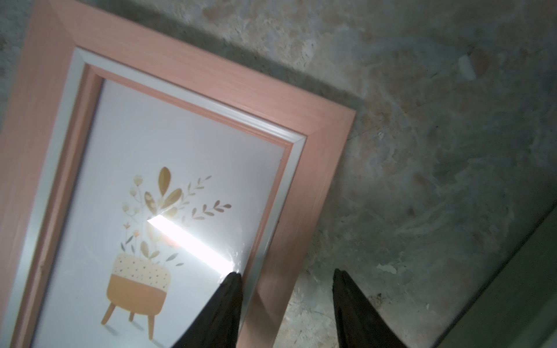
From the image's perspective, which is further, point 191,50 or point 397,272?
point 397,272

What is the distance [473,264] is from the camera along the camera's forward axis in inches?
4.24

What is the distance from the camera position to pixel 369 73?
100 mm

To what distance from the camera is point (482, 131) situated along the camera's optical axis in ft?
0.341

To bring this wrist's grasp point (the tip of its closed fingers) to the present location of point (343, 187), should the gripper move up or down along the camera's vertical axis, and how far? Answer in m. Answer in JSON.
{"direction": "up", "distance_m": 0.043}

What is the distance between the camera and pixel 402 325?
11.0cm

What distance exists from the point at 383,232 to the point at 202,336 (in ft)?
0.311

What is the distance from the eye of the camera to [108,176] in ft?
0.319

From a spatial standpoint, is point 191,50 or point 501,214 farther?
point 501,214

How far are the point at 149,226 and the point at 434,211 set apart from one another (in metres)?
0.151

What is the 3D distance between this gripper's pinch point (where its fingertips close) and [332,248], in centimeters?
3.3

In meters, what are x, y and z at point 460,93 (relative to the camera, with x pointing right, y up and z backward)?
(0.094, 0.038, -0.102)

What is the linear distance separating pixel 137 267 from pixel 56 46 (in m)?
0.102

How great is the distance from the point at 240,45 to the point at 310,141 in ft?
0.190

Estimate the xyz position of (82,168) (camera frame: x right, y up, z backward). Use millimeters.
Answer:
(-98, 2, -97)

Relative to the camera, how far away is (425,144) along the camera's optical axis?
10.4 centimetres

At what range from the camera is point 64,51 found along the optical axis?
86mm

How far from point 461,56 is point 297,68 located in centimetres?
8.5

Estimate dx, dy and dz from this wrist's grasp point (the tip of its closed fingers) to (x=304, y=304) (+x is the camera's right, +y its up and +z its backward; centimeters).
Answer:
(1.3, -1.9, -1.5)

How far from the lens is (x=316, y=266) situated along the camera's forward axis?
10.8cm

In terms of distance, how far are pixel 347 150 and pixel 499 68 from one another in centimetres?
8.8

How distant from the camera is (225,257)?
0.100 metres

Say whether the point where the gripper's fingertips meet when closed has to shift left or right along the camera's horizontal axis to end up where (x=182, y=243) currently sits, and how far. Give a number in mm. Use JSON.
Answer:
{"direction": "left", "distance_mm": 51}

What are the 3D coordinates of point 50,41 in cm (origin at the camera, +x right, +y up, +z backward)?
(-10.1, 5.4, -8.6)
